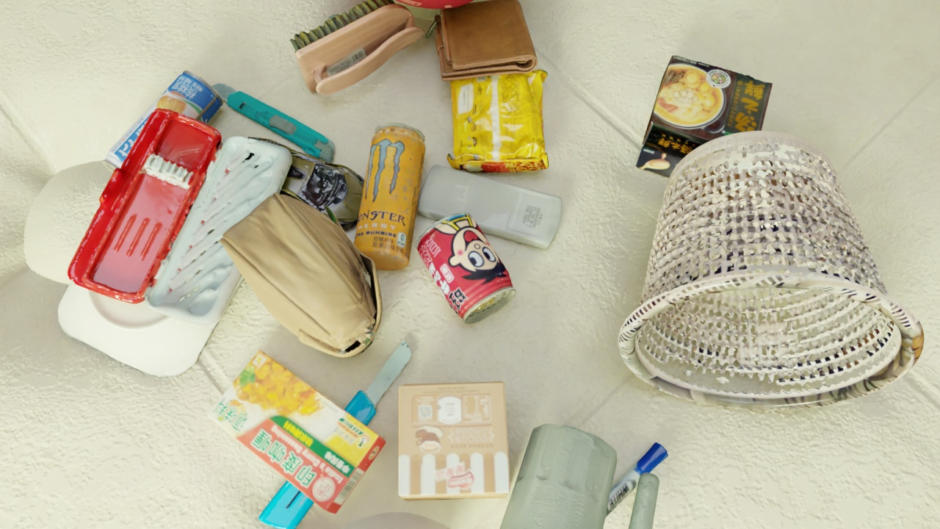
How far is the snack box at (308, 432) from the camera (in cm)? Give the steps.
Endpoints: (231, 385), (360, 479)
True size ≈ 14.6 cm
Apparent size = √((360 - 231)² + (479 - 385)²) = 160 px
Focal length ≈ 670 px
Depth = focal length · true size / apparent size = 670 · 14.6 / 160 = 61.1 cm
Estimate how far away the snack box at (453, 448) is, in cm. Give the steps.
Endpoints: (453, 383), (453, 498)
True size ≈ 10.3 cm
Apparent size = 498 - 383 = 115 px
Depth = focal length · true size / apparent size = 670 · 10.3 / 115 = 60.0 cm
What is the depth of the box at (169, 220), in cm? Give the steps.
Endpoints: (210, 126), (131, 303)
True size ≈ 19.2 cm
Apparent size = √((210 - 131)² + (303 - 126)²) = 194 px
Depth = focal length · true size / apparent size = 670 · 19.2 / 194 = 66.3 cm
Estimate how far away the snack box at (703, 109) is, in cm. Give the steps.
Endpoints: (700, 61), (666, 176)
True size ≈ 13.0 cm
Apparent size = √((700 - 666)² + (176 - 61)²) = 120 px
Depth = focal length · true size / apparent size = 670 · 13.0 / 120 = 72.6 cm
